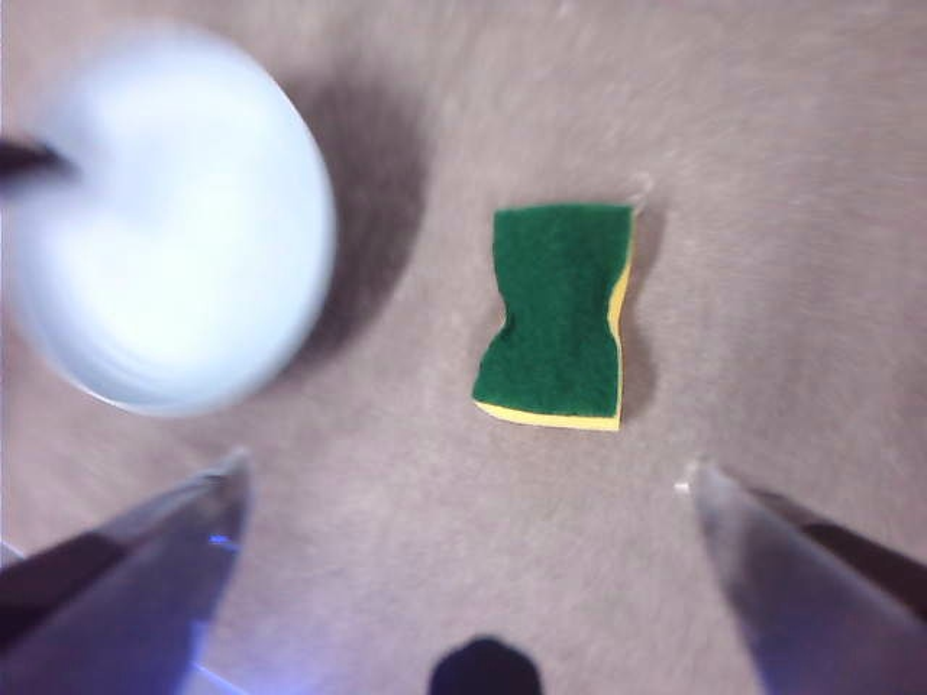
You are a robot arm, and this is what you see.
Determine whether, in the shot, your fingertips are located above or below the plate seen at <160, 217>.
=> below
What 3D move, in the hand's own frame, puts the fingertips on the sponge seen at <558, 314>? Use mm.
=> 39 mm to the right, 22 mm down and 168 mm forward
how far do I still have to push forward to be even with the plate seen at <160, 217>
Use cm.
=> about 31.3 cm
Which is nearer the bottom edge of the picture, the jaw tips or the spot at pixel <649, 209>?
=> the jaw tips
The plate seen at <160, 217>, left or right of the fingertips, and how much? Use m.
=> 0.204 m to the left
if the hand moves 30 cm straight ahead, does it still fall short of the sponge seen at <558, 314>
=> no
